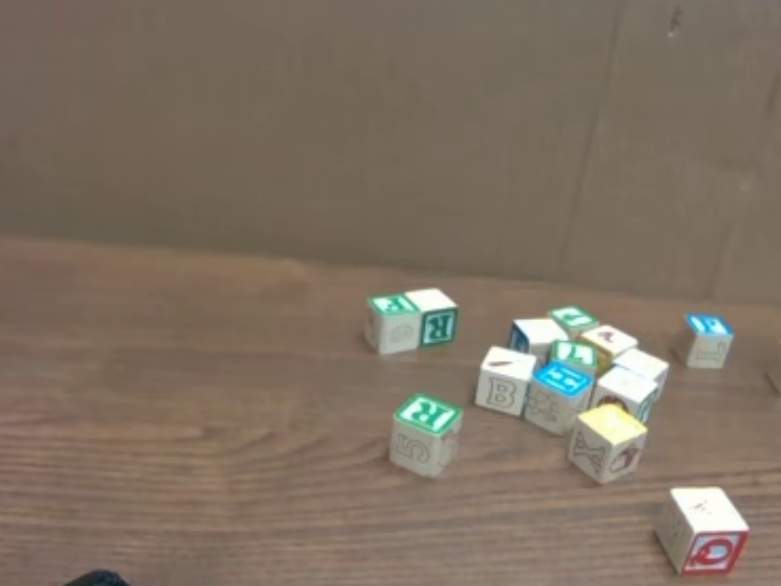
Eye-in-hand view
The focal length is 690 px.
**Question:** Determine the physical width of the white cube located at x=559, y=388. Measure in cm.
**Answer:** 3.4cm wide.

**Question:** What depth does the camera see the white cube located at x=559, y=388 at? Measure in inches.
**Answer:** 16.4in, roughly.

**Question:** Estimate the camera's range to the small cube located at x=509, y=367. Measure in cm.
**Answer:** It's about 42.9cm away.

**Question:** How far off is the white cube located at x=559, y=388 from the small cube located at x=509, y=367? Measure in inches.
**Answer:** It's about 1.4in.

